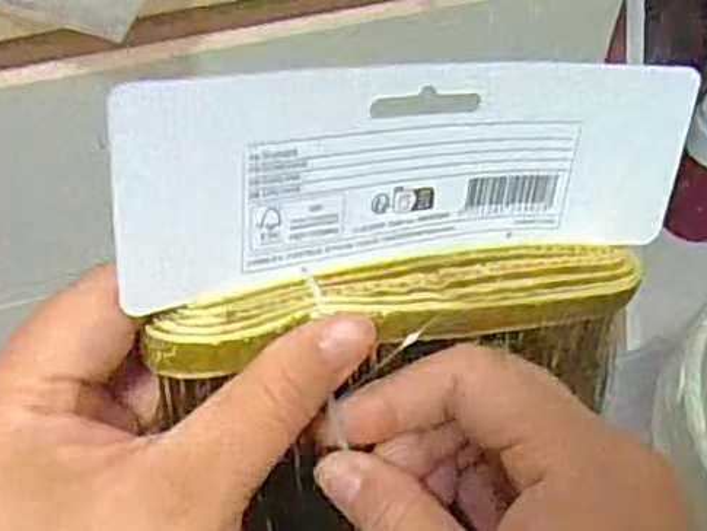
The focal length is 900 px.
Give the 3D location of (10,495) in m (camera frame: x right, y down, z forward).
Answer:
(-0.069, 0.046, 0.182)

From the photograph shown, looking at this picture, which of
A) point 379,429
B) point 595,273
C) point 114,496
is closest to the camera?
point 114,496

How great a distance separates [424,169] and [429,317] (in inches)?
1.57

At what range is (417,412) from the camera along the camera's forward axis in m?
0.226

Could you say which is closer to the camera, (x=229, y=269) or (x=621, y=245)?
(x=229, y=269)

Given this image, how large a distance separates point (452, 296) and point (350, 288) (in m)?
0.028

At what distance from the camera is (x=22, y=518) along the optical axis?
0.593 feet

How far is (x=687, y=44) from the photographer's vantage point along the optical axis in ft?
3.606

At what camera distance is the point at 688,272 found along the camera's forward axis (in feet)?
3.270

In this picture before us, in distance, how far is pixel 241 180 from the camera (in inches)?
8.38

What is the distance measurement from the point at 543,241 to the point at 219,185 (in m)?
0.103

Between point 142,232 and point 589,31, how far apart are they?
18.90 inches

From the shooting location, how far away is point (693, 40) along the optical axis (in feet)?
3.583

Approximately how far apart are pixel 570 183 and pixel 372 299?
72mm

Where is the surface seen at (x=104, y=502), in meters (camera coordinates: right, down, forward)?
(-0.050, 0.048, 0.182)

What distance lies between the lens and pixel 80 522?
17.9 cm

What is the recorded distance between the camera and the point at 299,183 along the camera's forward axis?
0.222 m

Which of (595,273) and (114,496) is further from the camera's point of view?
(595,273)

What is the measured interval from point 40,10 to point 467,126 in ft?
1.001

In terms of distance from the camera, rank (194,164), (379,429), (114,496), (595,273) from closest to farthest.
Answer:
(114,496) → (194,164) → (379,429) → (595,273)

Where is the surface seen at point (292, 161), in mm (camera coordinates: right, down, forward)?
(-15, -25, 218)

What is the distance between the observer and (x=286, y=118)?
0.213 metres

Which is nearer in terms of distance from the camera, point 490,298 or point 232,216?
point 232,216
